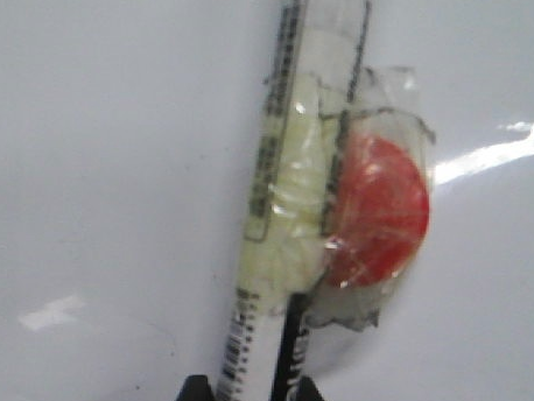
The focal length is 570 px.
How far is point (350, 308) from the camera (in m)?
0.105
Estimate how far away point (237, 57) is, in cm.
11.7
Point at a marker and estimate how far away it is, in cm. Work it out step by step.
Position in the image: (323, 30)
Endpoints: (239, 269), (317, 282)
Apparent size = sqrt((317 - 239)^2 + (282 - 269)^2) = 79 px
Physical size: about 1.3 cm
Depth = focal length * physical size / apparent size = 570 * 1.3 / 79 = 9.4 cm
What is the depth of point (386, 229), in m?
0.100
